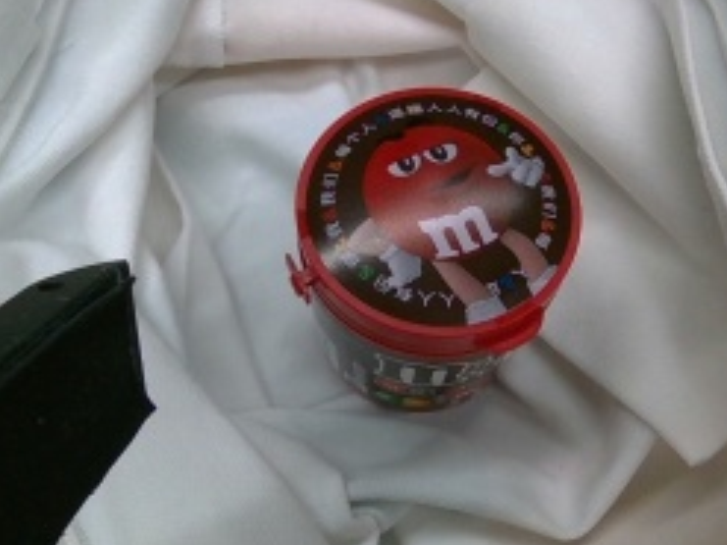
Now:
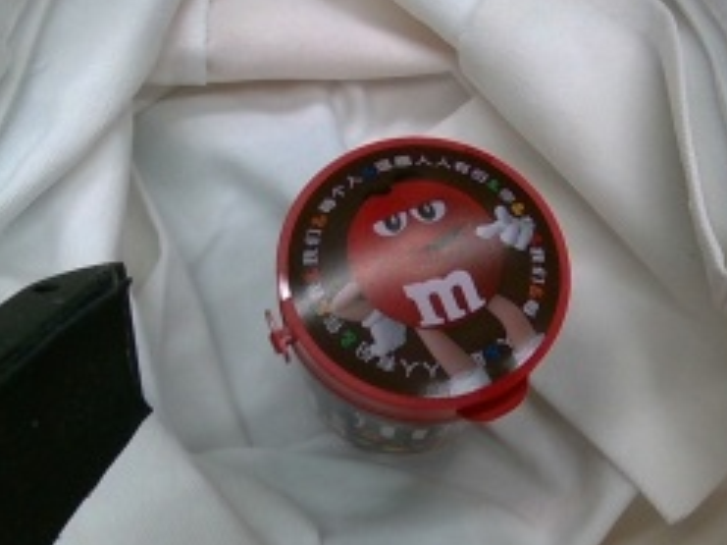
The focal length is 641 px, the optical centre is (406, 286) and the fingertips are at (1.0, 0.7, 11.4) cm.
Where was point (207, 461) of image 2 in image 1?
[237, 417]
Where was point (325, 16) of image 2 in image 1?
out of view
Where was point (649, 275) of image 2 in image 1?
[661, 232]
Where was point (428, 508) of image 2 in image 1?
[450, 457]
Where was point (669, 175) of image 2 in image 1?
[677, 130]
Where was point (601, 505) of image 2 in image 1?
[622, 454]
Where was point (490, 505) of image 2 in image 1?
[511, 459]
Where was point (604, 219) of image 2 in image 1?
[614, 178]
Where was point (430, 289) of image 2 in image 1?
[445, 224]
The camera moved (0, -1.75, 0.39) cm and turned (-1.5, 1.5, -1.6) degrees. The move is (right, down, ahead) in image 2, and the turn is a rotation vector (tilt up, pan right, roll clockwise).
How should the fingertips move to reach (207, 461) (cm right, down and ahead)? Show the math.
In image 1: (237, 417)
Lens distortion: small
Corrected for the turn = (237, 417) rotated by (1.5, -1.5, 1.6) degrees = (216, 395)
Disparity in y = 395 - 461 = -66 px
Pixels from centre = 395 - 286 = 109 px
Depth = (focal length × move down - pixels from centre × move ahead) / disparity = (641 × (-1.75) - 109 × 0.39) / (-66) = (-1121.75 - 42.51) / (-66) = -1164.26 / (-66) = 17.6 cm
Right of the camera = (x - centre x) × depth / focal length = (207 - 406) × 17.6 / 641 = -5.5 cm
Down from the camera = (y - centre y) × depth / focal length = (461 - 286) × 17.6 / 641 = 4.8 cm
Offset = (right, down, depth) - fingertips = (-5.5, 4.8, 17.6) - (1.0, 0.7, 11.4) = (-6.5, 4.1, 6.2) cm
Would closing now pinch that exact spot? no
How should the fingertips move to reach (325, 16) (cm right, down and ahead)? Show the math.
In image 1: out of view, so can't triangulate
Depth by eye ≈ 22.7 cm
Right of the camera = (x - centre x) × depth / focal length = (325 - 406) × 22.7 / 641 = -2.9 cm
Down from the camera = (y - centre y) × depth / focal length = (16 - 286) × 22.7 / 641 = -9.6 cm
Offset = (right, down, depth) - fingertips = (-2.9, -9.6, 22.7) - (1.0, 0.7, 11.4) = (-3.9, -10.3, 11.3) cm
Would closing now pinch that exact spot? no
